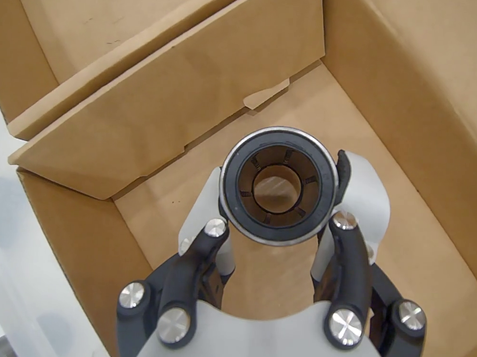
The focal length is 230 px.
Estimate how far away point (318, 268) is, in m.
0.09
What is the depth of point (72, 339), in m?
0.17
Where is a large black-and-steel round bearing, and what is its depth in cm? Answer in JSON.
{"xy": [291, 154], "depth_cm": 10.7}
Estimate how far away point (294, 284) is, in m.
0.17
